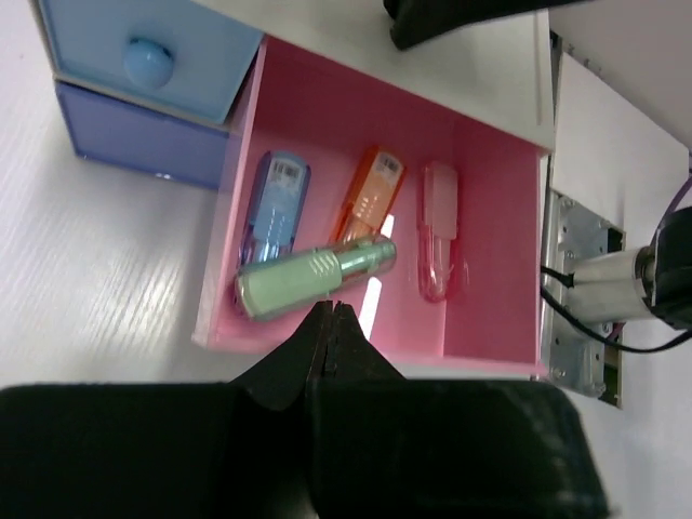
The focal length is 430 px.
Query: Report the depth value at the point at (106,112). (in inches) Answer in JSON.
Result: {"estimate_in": 8.2}
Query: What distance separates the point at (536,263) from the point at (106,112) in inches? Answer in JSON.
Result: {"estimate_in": 8.9}
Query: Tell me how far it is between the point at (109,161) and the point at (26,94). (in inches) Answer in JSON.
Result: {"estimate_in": 2.3}
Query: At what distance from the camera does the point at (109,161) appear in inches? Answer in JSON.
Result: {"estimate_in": 10.3}
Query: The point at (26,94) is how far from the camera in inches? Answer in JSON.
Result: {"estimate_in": 9.9}
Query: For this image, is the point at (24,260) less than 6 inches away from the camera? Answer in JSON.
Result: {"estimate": false}
